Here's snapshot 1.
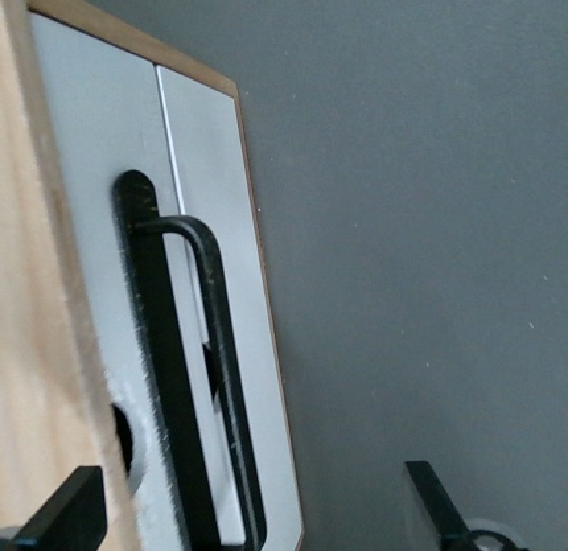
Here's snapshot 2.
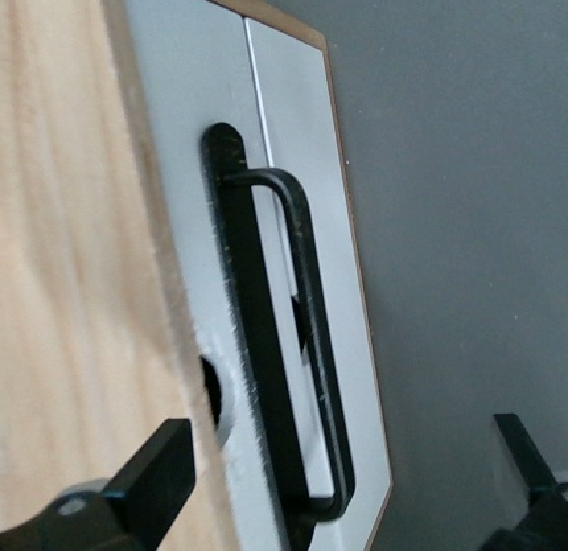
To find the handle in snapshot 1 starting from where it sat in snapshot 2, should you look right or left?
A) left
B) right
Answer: A) left
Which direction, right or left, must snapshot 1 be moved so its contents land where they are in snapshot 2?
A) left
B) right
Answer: B) right
